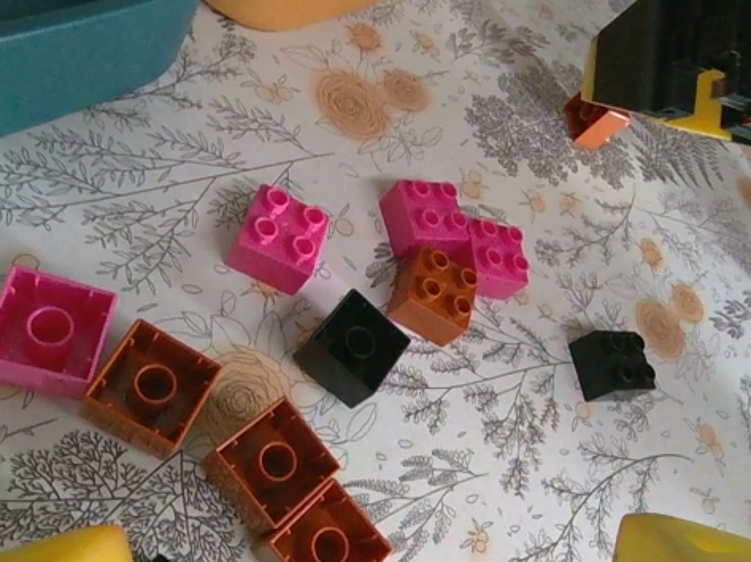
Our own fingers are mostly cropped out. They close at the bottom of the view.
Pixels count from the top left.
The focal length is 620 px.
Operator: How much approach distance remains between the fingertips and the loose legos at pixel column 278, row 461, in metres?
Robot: 0.098
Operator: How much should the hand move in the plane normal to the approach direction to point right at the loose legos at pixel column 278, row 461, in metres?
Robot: 0.030 left, 0.061 down
